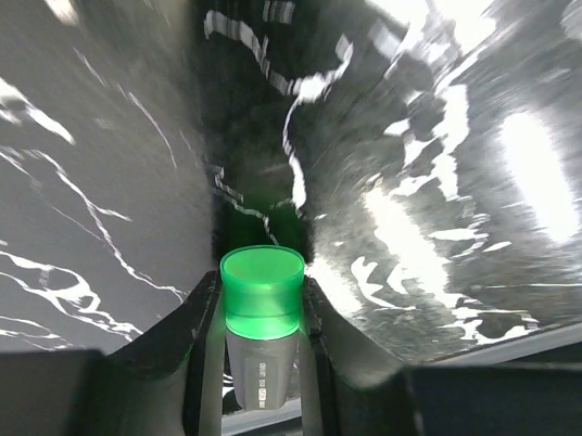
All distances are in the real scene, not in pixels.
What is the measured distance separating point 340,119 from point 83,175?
76mm

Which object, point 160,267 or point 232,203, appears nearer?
point 232,203

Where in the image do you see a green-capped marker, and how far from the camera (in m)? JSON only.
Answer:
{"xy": [262, 308], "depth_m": 0.128}

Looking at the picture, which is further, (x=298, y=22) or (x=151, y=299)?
(x=151, y=299)

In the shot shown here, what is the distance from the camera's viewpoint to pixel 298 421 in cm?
27.2

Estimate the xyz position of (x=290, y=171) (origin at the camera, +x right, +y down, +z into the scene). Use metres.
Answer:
(0.000, -0.013, 0.121)

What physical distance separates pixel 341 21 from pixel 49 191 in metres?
0.097

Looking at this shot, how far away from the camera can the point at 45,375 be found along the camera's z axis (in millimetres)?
32

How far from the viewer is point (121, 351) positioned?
7.7cm

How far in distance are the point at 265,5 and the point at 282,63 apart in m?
0.013

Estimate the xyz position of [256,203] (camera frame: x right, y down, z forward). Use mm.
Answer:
(-11, -4, 129)

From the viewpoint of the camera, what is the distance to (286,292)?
12.7 centimetres

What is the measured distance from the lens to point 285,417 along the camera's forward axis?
0.270 m

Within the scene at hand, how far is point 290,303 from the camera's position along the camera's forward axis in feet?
0.430

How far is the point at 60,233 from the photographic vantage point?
139mm

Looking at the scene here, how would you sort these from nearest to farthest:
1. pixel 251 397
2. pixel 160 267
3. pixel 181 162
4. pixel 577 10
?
pixel 577 10 < pixel 181 162 < pixel 160 267 < pixel 251 397

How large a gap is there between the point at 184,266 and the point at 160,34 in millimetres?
83

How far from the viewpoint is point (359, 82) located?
10.2 cm
